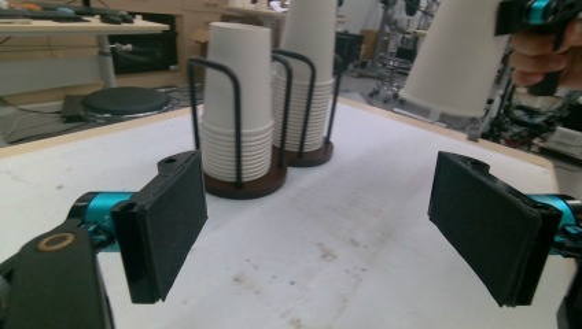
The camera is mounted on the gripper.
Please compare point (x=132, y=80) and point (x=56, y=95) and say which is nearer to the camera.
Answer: point (x=56, y=95)
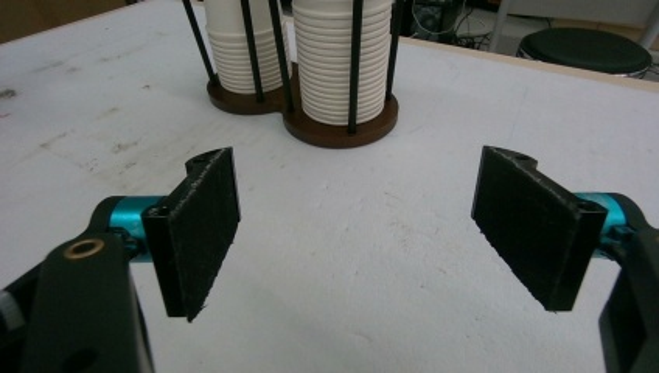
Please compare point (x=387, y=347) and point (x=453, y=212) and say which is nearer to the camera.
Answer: point (x=387, y=347)
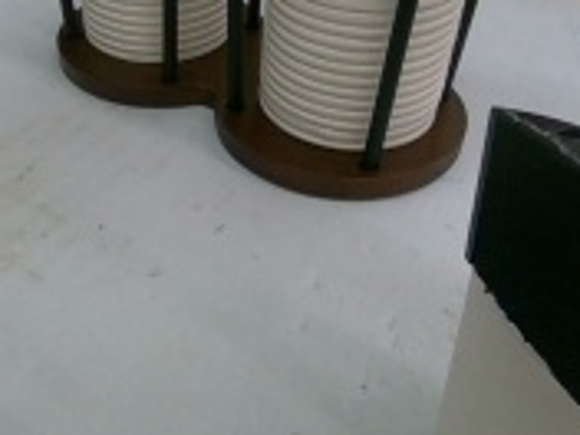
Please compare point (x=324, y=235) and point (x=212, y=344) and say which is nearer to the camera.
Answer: point (x=212, y=344)
